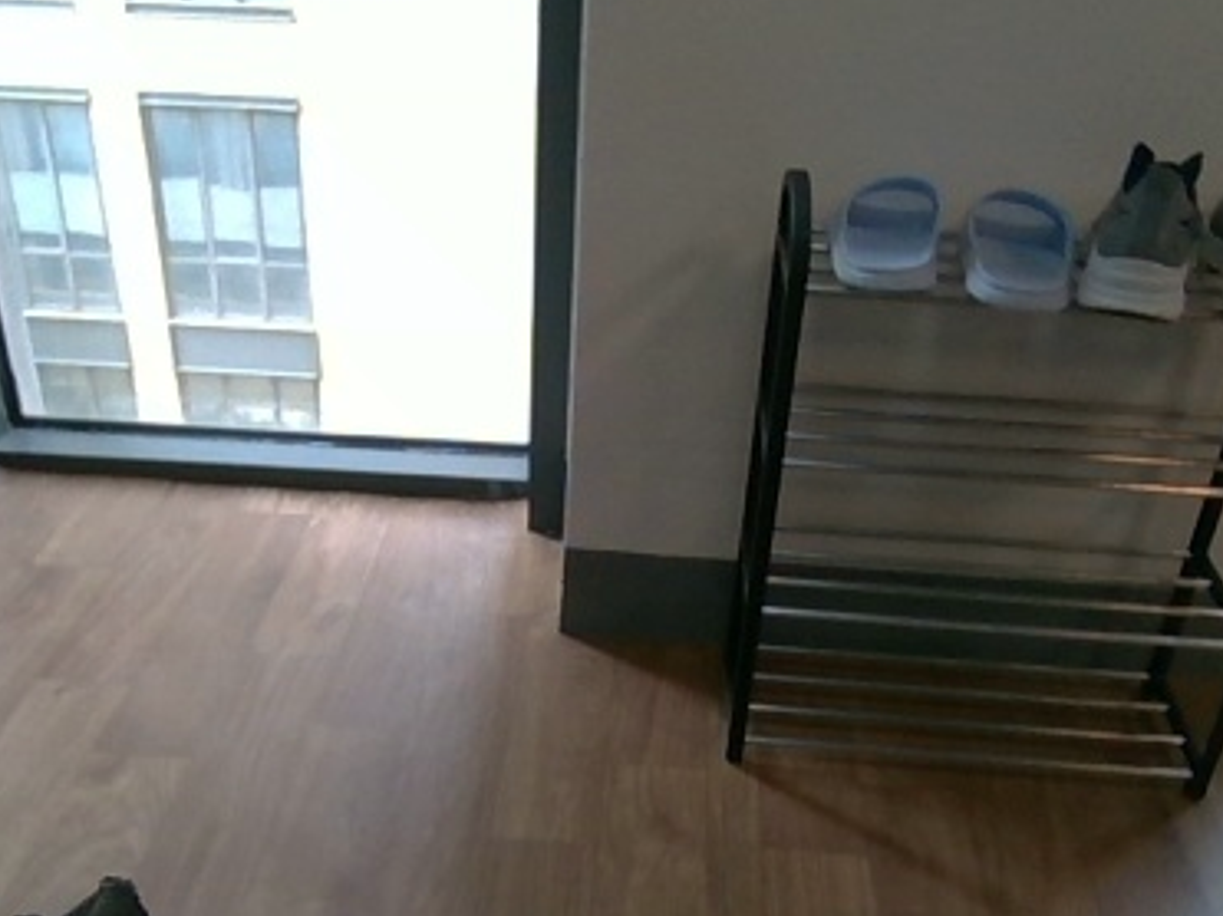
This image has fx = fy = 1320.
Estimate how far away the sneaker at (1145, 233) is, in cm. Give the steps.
Actual span ≈ 12.1 cm
Edge pixels: (1128, 312), (1161, 161)
Apparent span = √((1161 − 1128)² + (312 − 161)²) = 155 px
Depth = focal length × actual span ÷ apparent span = 1320 × 12.1 ÷ 155 = 103.0 cm
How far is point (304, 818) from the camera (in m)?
1.182
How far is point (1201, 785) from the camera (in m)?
1.193
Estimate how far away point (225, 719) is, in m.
1.314
